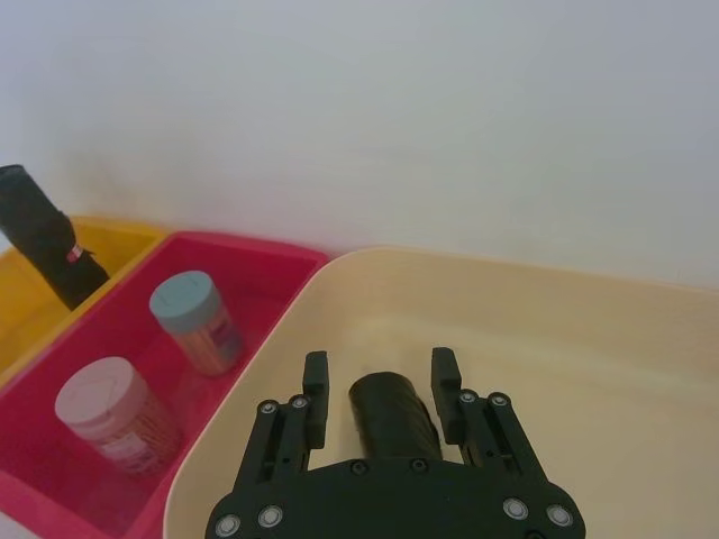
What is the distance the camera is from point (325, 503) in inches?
4.00

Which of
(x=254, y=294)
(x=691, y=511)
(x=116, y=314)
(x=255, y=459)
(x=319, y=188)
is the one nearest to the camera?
(x=255, y=459)

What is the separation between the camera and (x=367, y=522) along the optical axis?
3.80 inches

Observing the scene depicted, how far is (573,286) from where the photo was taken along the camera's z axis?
30.4 centimetres

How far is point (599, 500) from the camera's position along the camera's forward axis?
0.265 metres

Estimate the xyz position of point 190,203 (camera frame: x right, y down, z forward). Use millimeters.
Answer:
(-164, -63, 427)

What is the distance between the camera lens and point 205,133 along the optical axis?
0.360 meters

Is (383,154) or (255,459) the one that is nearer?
(255,459)

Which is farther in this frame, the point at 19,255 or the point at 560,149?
the point at 19,255

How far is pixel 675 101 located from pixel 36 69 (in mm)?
484

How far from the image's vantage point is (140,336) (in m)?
0.407

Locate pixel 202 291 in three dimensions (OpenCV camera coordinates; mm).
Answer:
(-120, 17, 339)

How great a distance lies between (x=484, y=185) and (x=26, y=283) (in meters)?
0.485

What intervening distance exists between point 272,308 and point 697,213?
336 mm

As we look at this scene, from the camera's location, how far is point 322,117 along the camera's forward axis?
308 millimetres

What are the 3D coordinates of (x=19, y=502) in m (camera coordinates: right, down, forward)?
(-0.193, 0.133, 0.249)

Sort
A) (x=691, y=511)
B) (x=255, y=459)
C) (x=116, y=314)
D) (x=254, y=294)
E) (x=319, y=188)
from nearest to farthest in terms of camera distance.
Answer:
(x=255, y=459) < (x=691, y=511) < (x=319, y=188) < (x=116, y=314) < (x=254, y=294)

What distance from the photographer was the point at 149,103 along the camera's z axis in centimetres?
36.3

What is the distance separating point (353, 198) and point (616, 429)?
0.245 meters

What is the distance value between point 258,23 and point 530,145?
187 mm

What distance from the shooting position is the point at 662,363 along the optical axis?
308 millimetres

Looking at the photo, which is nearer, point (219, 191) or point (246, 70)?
point (246, 70)

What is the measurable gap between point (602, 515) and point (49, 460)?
0.391m
